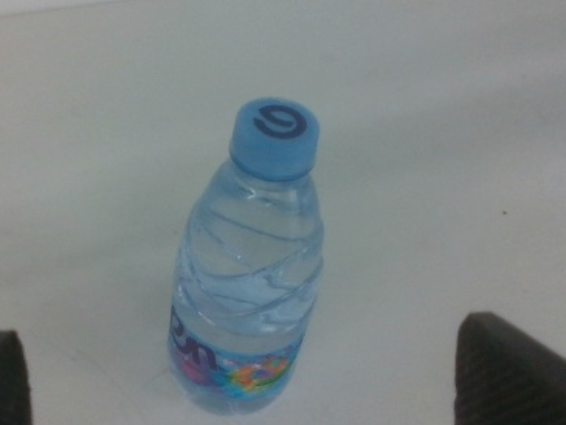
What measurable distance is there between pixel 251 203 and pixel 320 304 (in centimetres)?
16.5

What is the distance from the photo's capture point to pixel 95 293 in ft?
1.272

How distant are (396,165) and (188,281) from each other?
0.262 metres

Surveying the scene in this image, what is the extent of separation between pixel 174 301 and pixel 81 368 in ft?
0.266

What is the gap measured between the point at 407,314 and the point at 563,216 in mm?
154

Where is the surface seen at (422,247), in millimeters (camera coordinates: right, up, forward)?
(88, -22, 454)

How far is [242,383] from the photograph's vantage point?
317 millimetres

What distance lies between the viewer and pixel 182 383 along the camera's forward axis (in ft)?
1.122

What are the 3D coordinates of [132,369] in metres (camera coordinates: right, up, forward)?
(-0.077, -0.081, 0.357)

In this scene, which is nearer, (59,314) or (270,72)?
(59,314)

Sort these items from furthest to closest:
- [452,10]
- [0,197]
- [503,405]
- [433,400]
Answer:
[452,10] → [0,197] → [433,400] → [503,405]

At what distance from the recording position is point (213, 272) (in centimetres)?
27.3

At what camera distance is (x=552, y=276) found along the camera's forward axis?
45.1cm

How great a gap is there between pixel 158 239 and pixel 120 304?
0.055 meters

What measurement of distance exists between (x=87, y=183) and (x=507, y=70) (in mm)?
382

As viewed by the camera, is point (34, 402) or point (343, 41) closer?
point (34, 402)

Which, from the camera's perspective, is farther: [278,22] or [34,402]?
[278,22]

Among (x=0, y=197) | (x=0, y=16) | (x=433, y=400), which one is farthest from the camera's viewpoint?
(x=0, y=16)

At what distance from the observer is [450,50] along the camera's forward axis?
643mm

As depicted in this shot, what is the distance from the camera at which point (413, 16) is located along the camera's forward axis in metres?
0.681

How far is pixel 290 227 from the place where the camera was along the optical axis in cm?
26.4

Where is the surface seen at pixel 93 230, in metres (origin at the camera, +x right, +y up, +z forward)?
(-0.115, -0.011, 0.422)

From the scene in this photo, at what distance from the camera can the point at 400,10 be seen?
689 mm
